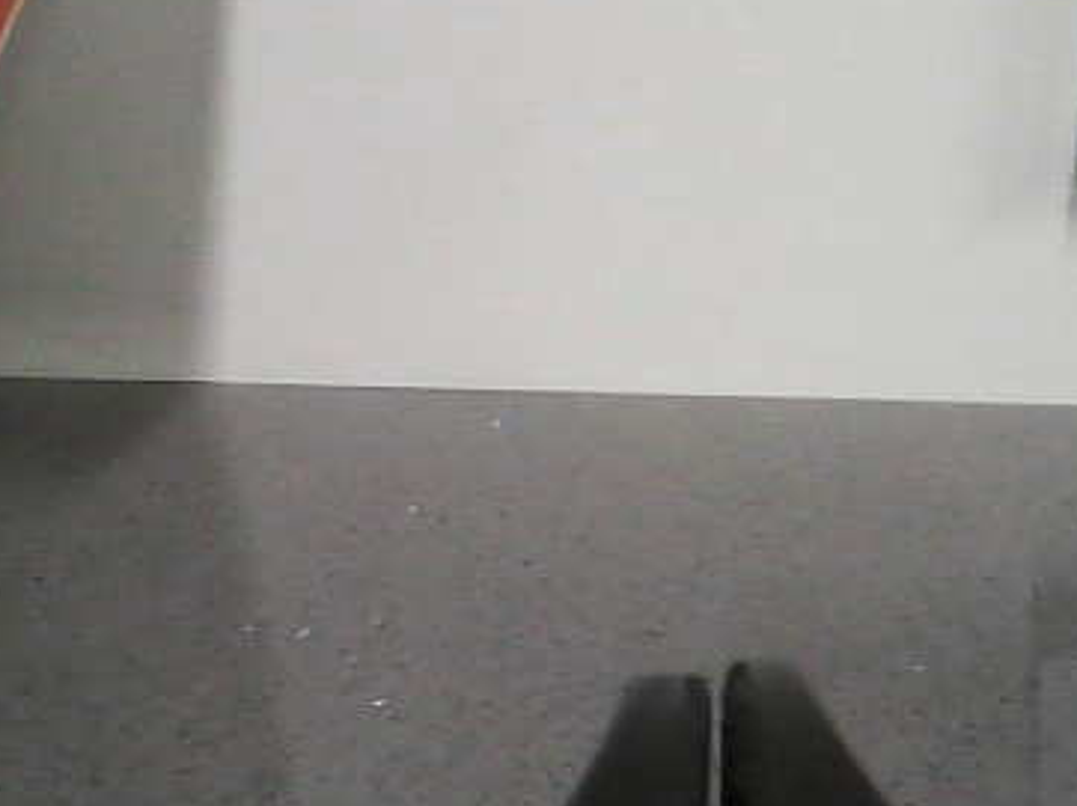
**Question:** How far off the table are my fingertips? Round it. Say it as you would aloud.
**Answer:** thirteen centimetres

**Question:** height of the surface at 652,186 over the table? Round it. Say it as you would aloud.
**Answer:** ten centimetres

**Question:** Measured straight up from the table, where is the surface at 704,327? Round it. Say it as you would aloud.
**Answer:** three centimetres

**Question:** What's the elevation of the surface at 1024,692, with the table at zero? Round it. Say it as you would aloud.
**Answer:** zero centimetres

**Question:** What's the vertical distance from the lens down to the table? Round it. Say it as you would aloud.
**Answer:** twenty centimetres

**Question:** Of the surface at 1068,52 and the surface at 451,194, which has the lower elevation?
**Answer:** the surface at 451,194

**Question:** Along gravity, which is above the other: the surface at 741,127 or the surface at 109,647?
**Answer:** the surface at 741,127

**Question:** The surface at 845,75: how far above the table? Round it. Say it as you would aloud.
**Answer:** fifteen centimetres

